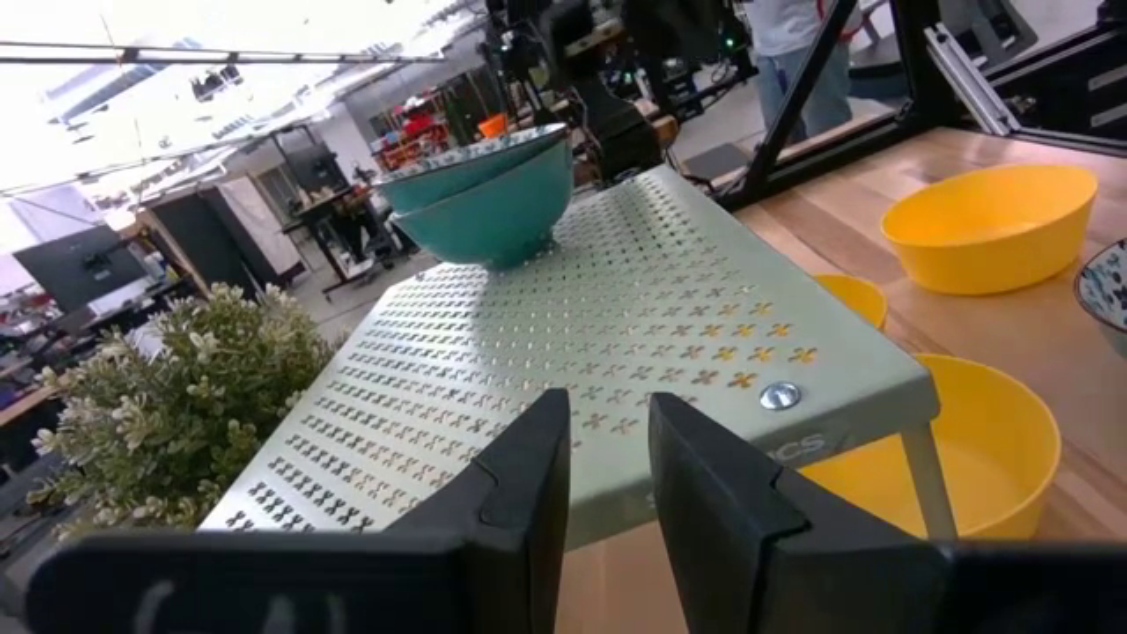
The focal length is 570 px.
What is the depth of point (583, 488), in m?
0.132
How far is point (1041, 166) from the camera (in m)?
0.389
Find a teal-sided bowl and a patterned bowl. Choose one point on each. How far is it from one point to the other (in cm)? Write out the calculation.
Teal-sided bowl: at (486, 228), depth ≈ 31.0 cm
Patterned bowl: at (444, 175), depth ≈ 29.6 cm
Offset in the image plane ≈ 3.2 cm
Depth offset = 31.0 − 29.6 = 1.4 cm
Distance = √(offset in the image plane² + depth offset²) = √(3.2² + 1.4²) = 3.5 cm
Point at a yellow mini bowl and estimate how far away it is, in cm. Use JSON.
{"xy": [992, 203], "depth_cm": 41.9}
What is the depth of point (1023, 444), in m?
0.230
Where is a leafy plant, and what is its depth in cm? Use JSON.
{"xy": [173, 412], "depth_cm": 31.5}
